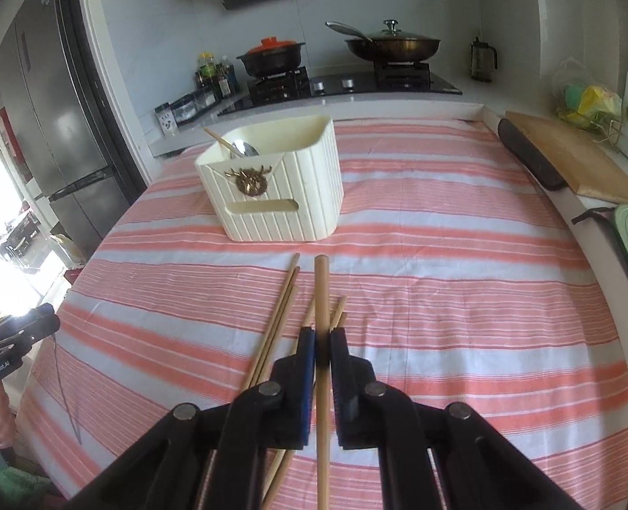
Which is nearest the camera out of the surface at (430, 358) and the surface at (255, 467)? surface at (255, 467)
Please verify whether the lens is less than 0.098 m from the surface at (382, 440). yes
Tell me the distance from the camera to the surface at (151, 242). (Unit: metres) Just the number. 0.424
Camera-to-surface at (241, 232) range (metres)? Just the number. 0.359
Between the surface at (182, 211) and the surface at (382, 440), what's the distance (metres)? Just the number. 0.509
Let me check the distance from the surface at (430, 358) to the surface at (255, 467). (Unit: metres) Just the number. 0.210
